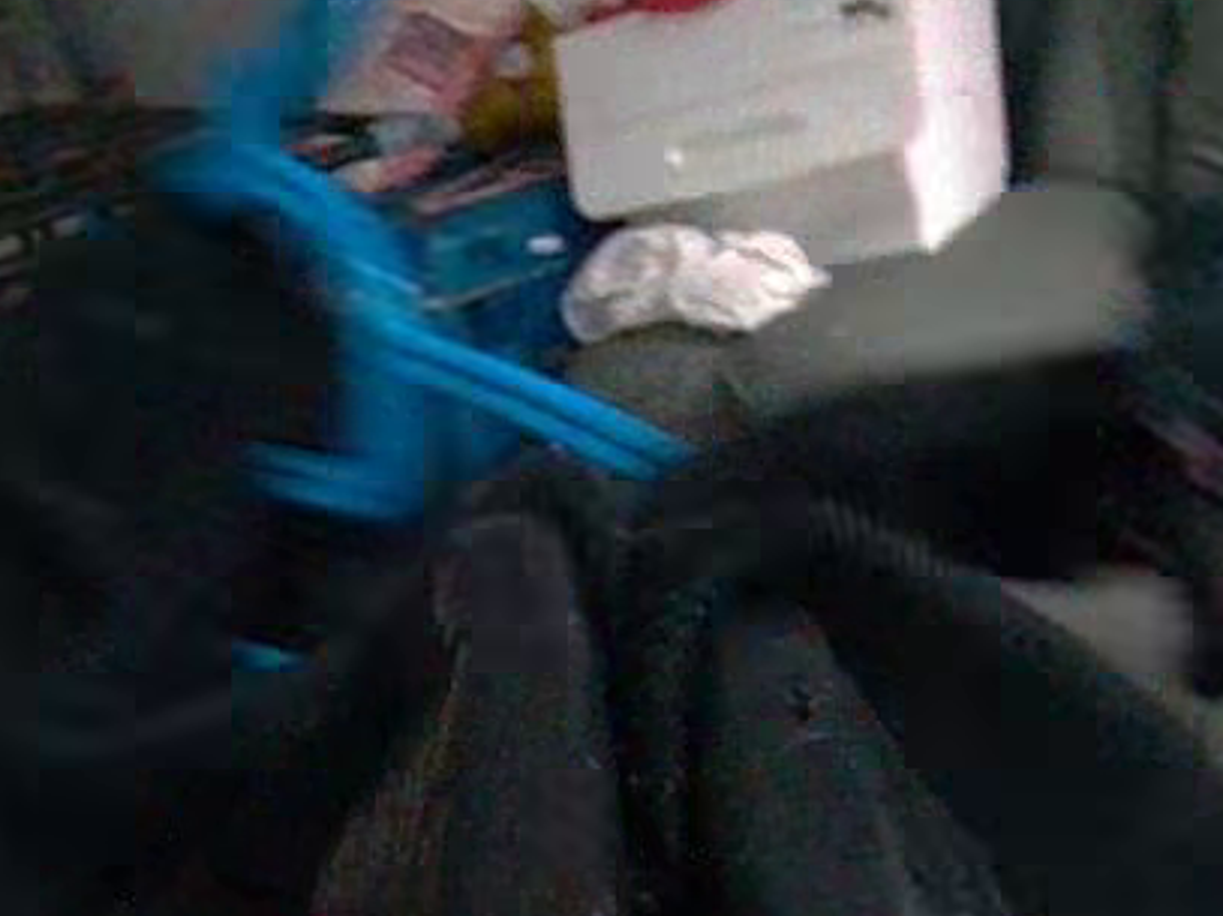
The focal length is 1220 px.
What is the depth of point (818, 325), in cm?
102.3
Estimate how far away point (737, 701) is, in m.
0.070
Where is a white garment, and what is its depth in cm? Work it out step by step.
Pixel: (650, 274)
Edges: (573, 286), (822, 271)
Size in the image = √((822 − 573)² + (286 − 271)²) = 249 px
Real size ≈ 23.5 cm
Depth = focal length × real size ÷ size in the image = 1220 × 23.5 ÷ 249 = 115.1 cm
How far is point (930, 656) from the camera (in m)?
0.098
